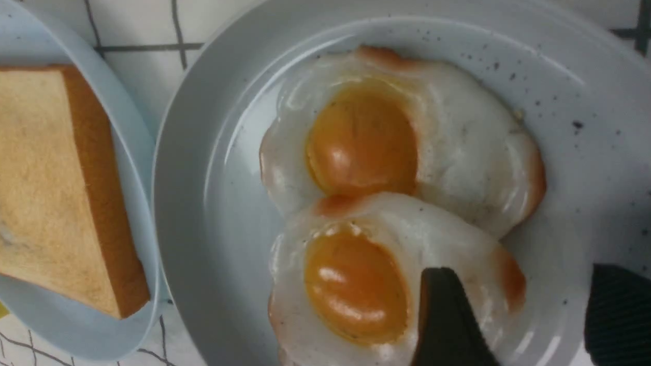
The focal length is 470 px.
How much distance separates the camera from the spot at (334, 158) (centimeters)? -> 14.1 cm.
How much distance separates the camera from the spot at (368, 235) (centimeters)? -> 13.7 cm.
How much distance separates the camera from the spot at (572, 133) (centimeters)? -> 11.6 cm.
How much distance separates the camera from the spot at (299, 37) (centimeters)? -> 14.2 cm.
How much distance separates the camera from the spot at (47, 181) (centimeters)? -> 21.8 cm.
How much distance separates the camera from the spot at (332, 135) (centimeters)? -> 14.1 cm.
